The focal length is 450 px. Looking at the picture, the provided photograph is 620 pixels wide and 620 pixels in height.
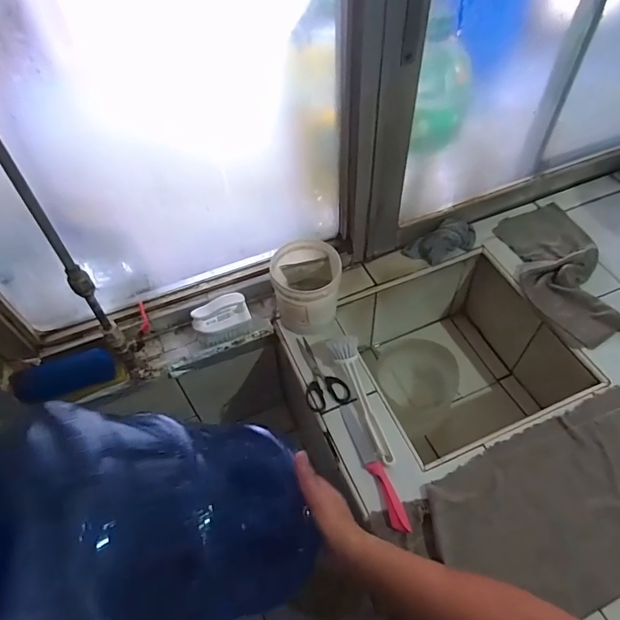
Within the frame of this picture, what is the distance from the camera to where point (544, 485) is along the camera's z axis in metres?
0.62

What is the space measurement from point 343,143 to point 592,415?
1.829 feet

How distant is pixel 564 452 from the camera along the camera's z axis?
2.129 feet

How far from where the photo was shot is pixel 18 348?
2.316ft

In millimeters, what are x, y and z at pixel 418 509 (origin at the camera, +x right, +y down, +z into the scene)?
(147, 271, 604)

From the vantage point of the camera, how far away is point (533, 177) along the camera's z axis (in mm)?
913

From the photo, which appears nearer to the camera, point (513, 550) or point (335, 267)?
point (513, 550)

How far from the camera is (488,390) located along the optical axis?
0.92m

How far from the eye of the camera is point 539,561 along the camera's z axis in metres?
0.56

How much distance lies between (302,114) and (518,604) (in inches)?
26.14

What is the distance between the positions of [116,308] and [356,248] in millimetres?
444

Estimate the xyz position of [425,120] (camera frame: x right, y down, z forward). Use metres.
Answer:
(0.196, -0.323, 0.786)

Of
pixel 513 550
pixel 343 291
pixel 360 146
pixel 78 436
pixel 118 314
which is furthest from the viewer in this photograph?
pixel 343 291

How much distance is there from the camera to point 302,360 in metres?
0.76

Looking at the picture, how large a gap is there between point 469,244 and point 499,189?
0.430 ft

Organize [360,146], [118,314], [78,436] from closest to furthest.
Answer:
[78,436] < [360,146] < [118,314]

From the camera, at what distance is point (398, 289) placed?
917mm

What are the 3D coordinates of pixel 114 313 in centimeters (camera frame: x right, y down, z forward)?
(-33.6, 0.7, 76.1)

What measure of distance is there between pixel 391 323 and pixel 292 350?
301mm

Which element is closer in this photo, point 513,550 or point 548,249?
point 513,550

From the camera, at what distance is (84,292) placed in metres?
0.57

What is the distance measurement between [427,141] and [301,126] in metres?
0.23

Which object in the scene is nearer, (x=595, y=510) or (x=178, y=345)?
(x=595, y=510)
